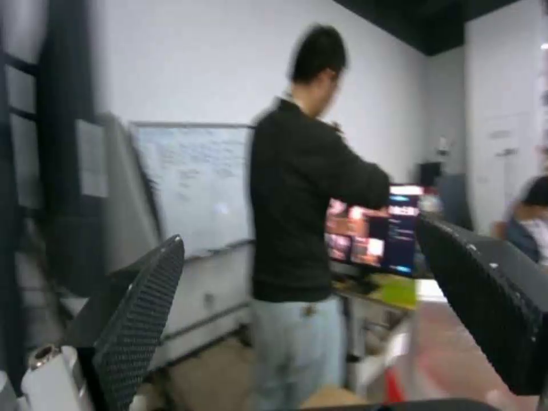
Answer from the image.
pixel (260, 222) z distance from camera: 1.02 m
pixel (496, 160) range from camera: 4.12 m
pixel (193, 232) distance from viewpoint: 2.48 m
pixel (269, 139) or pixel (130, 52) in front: Pixel (269, 139)
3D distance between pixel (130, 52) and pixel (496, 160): 4.88 m
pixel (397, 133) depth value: 4.46 m
